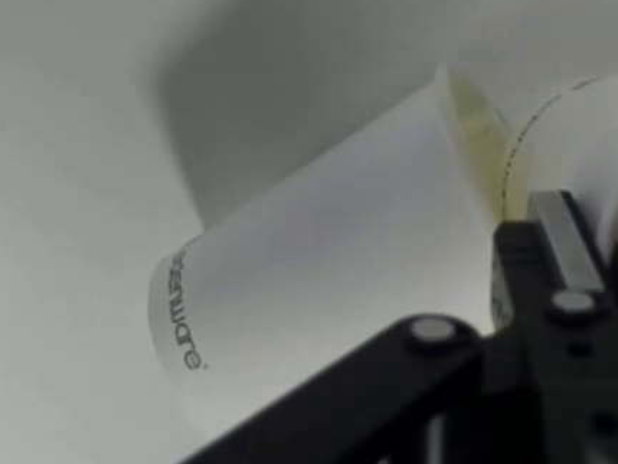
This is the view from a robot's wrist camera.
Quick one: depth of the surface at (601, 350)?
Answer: Around 11.9 cm
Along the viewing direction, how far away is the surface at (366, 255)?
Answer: Around 19.8 cm
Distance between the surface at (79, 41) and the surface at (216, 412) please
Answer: Around 11.8 cm
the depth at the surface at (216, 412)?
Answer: Around 21.5 cm
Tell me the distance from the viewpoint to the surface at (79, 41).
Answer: Around 28.3 cm
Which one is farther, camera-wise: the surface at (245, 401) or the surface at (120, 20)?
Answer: The surface at (120, 20)
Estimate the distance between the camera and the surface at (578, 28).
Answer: Around 27.0 cm
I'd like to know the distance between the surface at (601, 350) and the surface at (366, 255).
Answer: Around 8.2 cm
